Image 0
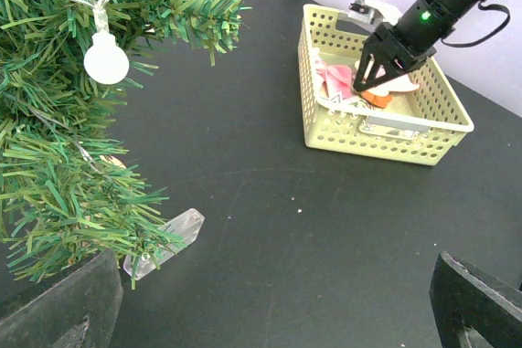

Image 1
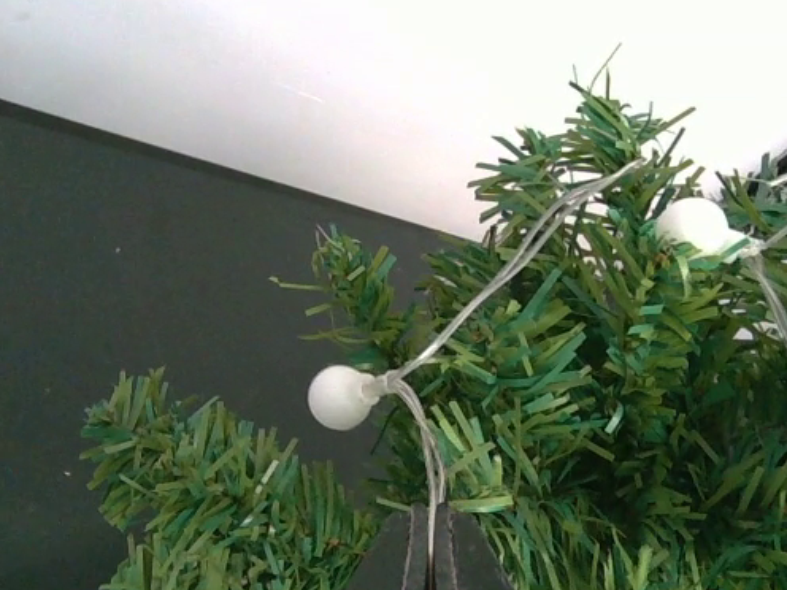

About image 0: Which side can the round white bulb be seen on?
left

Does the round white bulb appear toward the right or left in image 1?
right

